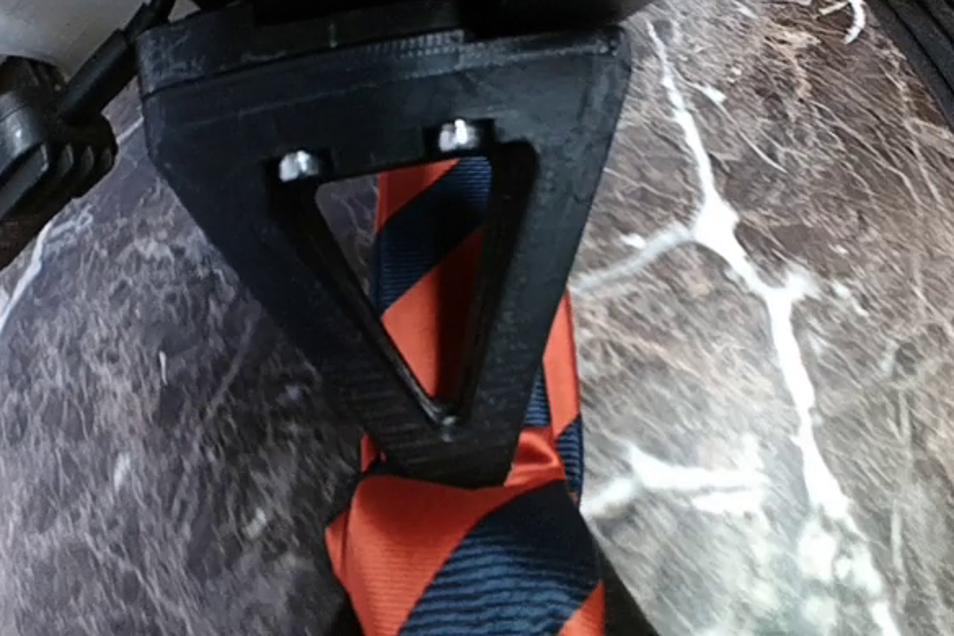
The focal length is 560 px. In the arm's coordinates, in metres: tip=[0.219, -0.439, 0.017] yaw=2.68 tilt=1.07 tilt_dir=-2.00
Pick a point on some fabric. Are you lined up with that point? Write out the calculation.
Fabric: at (413, 530)
Going straight down, the gripper lands at: (487, 543)
Gap right in the image ≈ -0.010 m
Gap up in the image ≈ 0.000 m
Image right, in the arm's axes = (cos(yaw), sin(yaw)) = (cos(2.68), sin(2.68)) = (-0.895, 0.445)
Image up, in the arm's axes = (-sin(yaw), cos(yaw)) = (-0.445, -0.895)
Move = gap right × image right + gap up × image up = -0.010 × (-0.895, 0.445) + 0.000 × (-0.445, -0.895) = (0.009, -0.004) m
Goal = tip + move = (0.219, -0.439) + (0.009, -0.004) = (0.228, -0.443) m
Length of the move = √(0.009² + (-0.004)²) = 0.010 m
Lined up (within 0.02 m)? 0.010 < 0.02, so yes
